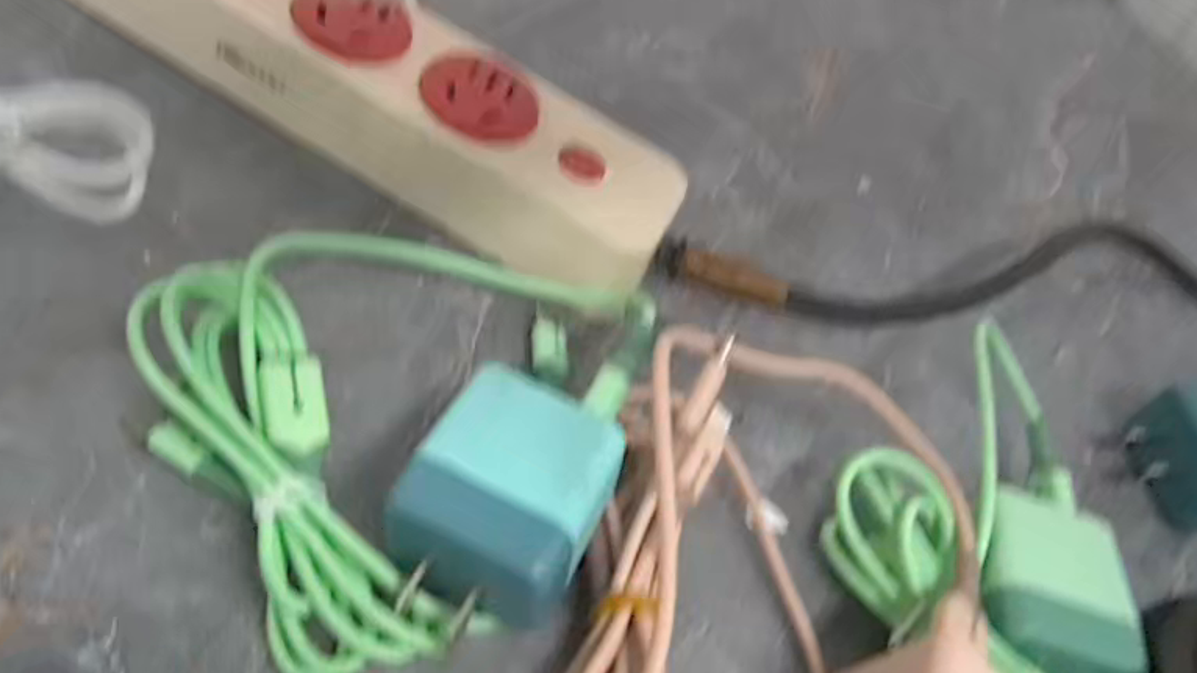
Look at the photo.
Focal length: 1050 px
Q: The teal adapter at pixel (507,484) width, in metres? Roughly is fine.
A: Around 0.04 metres, I'd say.
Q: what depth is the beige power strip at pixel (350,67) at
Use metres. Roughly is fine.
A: I'd estimate 0.30 metres.
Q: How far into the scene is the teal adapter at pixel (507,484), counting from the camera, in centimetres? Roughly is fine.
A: I'd say 22 centimetres.
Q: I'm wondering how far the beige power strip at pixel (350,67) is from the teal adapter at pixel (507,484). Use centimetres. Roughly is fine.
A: I'd say 14 centimetres.
